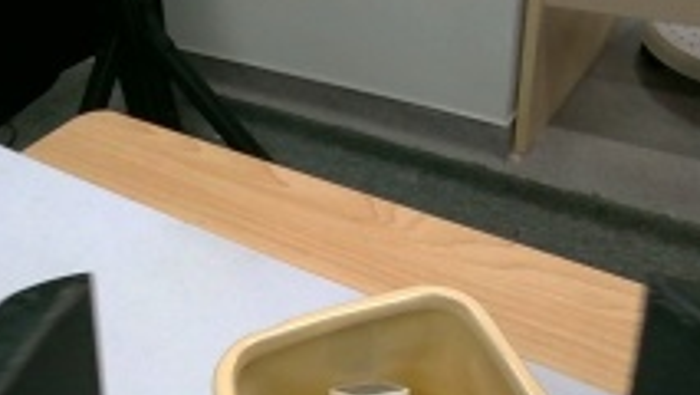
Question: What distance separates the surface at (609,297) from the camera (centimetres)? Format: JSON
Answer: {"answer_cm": 38.0}

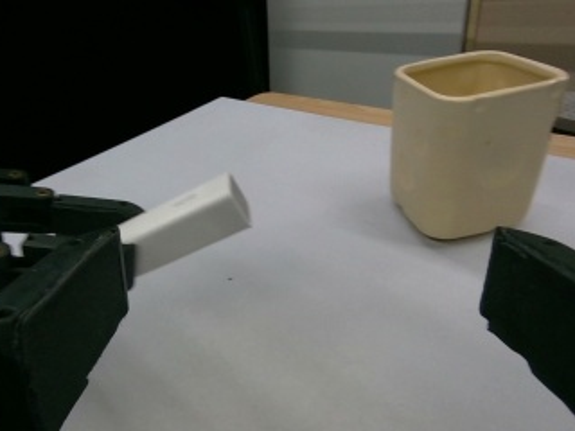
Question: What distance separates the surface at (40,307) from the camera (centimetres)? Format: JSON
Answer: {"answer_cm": 5.9}

